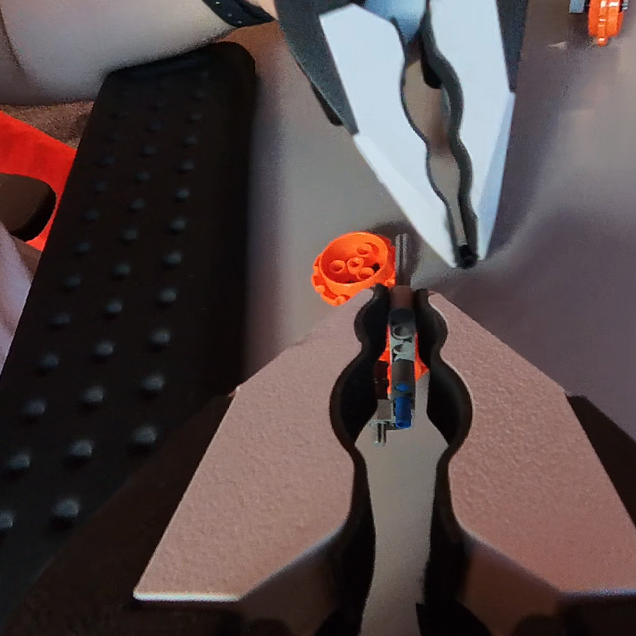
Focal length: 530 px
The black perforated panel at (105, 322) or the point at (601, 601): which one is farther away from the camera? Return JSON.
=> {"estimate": "black perforated panel at (105, 322)"}
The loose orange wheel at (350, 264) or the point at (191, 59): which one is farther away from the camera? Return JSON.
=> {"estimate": "point at (191, 59)"}
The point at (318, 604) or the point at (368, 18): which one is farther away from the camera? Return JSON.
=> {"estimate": "point at (368, 18)"}
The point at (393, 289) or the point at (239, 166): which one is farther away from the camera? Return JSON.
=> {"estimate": "point at (239, 166)"}
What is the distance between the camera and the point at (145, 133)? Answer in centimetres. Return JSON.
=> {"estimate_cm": 32.3}
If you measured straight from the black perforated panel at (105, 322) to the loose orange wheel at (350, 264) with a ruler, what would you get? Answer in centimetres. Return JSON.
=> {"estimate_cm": 10.4}
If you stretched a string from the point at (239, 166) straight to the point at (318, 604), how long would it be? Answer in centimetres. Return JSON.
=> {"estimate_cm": 25.9}
